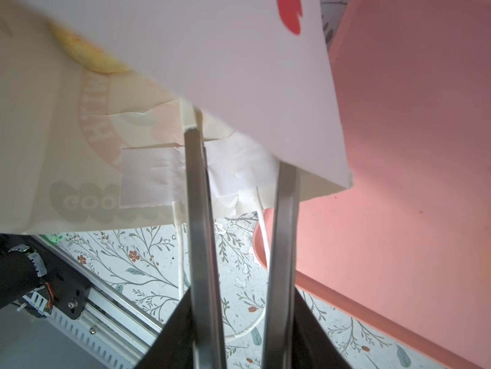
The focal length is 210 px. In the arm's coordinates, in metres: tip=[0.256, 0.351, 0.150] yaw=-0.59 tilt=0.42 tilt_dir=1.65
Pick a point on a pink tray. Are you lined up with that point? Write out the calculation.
Pink tray: pixel (436, 69)
Spot straight below the gripper: (241, 297)
Offset right in the picture: about 0.128 m
Offset up in the picture: about 0.120 m
Picture right, in the arm's axes = (cos(yaw), sin(yaw)) = (cos(-0.59), sin(-0.59)) = (0.831, -0.556)
Picture up, in the arm's axes = (-sin(yaw), cos(yaw)) = (0.556, 0.831)
Move = offset right * picture right + offset up * picture up = 0.128 * (0.831, -0.556) + 0.120 * (0.556, 0.831) = (0.173, 0.029) m
New position = tip + move = (0.256, 0.351) + (0.173, 0.029) = (0.429, 0.380) m
Distance to move = sqrt(0.173^2 + 0.029^2) = 0.175 m
Lined up (within 0.02 m)? 0.175 >= 0.02, so no
